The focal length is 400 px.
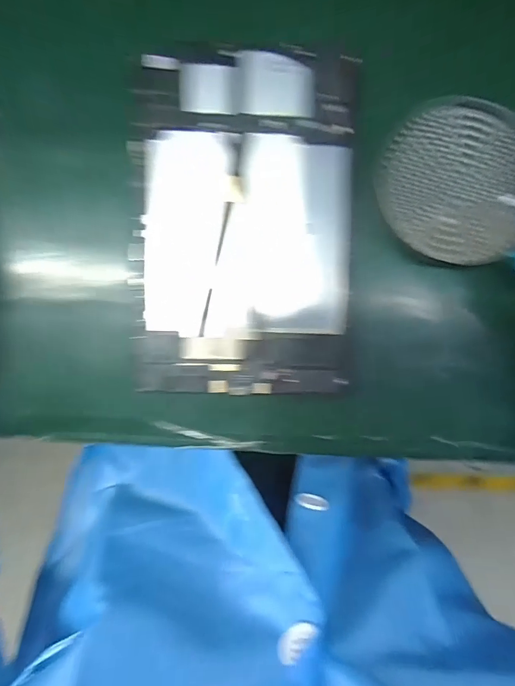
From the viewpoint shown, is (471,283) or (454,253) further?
(471,283)

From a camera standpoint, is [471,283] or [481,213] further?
[471,283]

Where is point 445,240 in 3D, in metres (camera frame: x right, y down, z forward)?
(0.138, -0.076, 0.291)

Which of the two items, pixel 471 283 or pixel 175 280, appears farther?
pixel 471 283

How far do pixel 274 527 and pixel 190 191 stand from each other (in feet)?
0.753

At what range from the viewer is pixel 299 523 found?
0.912 feet

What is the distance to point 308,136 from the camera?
0.886 feet

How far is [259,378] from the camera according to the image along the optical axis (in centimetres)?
28.2

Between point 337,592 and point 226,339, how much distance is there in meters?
0.169

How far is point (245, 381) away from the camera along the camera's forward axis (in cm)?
28.2

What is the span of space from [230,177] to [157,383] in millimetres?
152

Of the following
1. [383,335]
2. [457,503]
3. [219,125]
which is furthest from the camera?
[457,503]

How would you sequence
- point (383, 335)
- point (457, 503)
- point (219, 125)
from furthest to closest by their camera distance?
point (457, 503)
point (383, 335)
point (219, 125)

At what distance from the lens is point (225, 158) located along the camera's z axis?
0.274m

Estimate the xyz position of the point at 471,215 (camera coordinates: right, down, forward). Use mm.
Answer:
(158, -94, 293)

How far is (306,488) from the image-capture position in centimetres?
31.4

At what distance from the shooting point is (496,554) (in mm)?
979

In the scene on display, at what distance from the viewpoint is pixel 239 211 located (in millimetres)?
276

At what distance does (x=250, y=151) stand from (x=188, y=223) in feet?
0.214

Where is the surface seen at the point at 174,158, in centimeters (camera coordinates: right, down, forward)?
(-5.8, -12.8, 27.4)

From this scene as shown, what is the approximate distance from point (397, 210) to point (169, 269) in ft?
0.560

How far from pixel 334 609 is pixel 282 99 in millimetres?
317

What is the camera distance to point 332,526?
0.921ft
